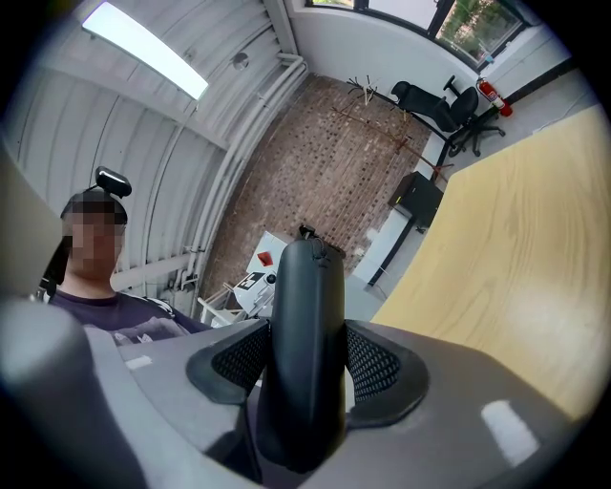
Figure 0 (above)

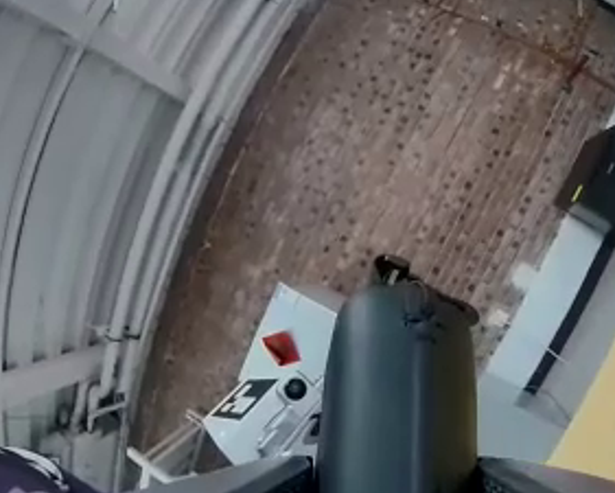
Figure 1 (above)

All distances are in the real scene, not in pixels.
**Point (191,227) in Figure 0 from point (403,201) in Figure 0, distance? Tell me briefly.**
Around 9.8 feet, point to point.

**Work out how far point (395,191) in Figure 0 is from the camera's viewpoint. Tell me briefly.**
Roughly 5.1 feet.

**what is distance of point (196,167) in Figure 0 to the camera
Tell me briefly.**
4.9 feet.

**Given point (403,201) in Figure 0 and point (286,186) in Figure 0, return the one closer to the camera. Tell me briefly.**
Pretty sure it's point (403,201) in Figure 0.

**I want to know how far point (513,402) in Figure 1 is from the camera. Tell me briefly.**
That's 3.8 feet.

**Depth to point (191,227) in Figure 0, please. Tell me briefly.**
Approximately 6.5 feet.

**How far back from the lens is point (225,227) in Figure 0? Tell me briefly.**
The camera is 7.1 feet from point (225,227) in Figure 0.

